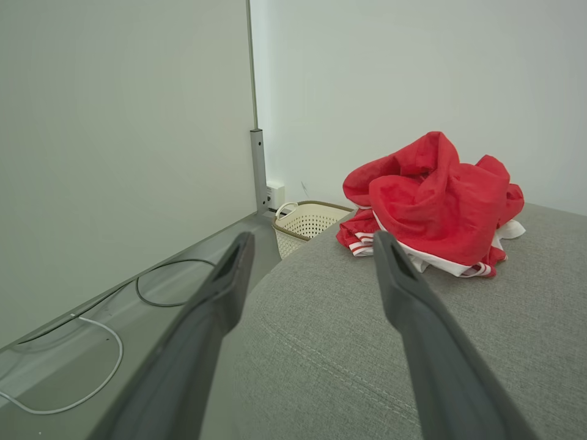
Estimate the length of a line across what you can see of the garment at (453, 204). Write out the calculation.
True span: about 20.1 cm
Endpoints: (343, 188), (516, 214)
Apparent span = sqrt((516 - 343)^2 + (214 - 188)^2) = 175 px
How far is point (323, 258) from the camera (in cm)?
37.2
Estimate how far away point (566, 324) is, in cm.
24.0
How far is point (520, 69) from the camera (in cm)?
57.8
